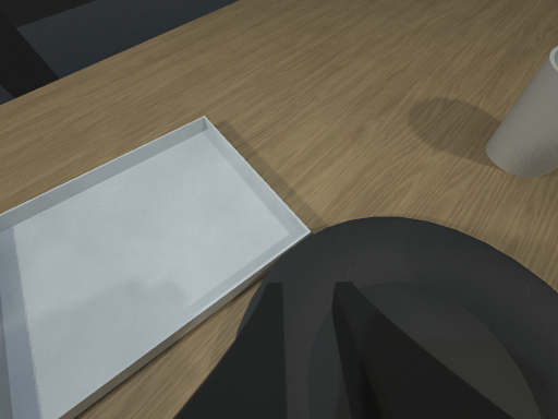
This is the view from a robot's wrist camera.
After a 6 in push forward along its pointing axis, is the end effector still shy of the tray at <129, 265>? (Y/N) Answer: N.
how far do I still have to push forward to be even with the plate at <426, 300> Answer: 2.4 in.
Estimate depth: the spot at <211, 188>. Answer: 9.2 in.
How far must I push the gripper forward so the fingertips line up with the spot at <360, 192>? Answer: 5.9 in.
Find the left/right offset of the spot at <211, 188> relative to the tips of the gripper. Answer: Left 3.0 in.
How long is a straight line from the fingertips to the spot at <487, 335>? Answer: 6.4 in.
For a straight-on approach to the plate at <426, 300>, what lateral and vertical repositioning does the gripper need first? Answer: Right 3.9 in / down 2.9 in.
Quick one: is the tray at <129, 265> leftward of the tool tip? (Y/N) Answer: Y.
